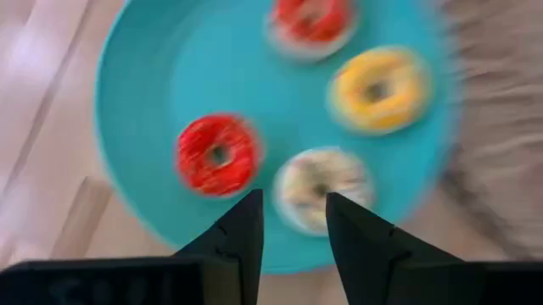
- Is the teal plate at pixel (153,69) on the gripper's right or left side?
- Left.
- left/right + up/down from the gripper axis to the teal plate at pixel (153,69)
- Left by 8.4 cm, up by 4.8 cm.
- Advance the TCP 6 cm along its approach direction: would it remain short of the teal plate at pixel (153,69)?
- Yes.
